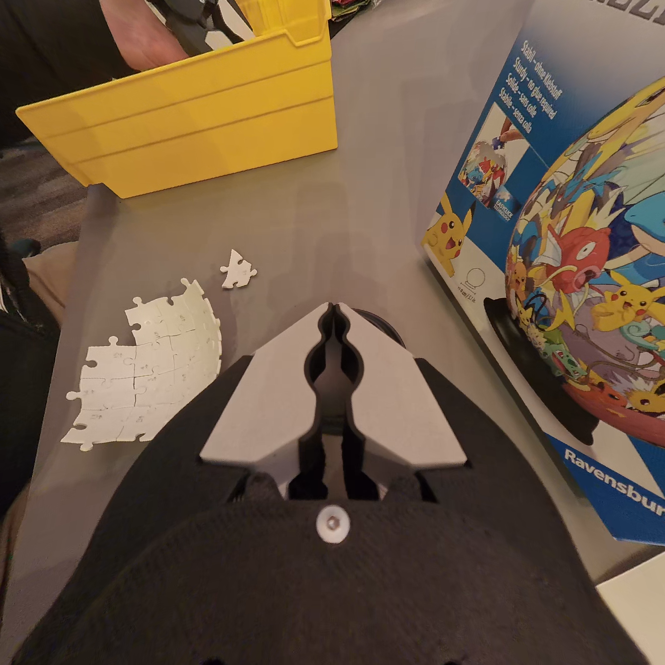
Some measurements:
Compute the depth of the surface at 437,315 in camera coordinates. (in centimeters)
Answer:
About 19.9 centimeters
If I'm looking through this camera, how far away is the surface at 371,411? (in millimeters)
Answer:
About 76 millimeters
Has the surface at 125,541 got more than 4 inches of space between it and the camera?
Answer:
No
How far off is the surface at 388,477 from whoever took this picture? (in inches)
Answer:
About 2.7 inches
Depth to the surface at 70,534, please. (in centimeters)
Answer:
About 17.8 centimeters
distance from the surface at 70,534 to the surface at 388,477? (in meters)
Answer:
About 0.231 meters
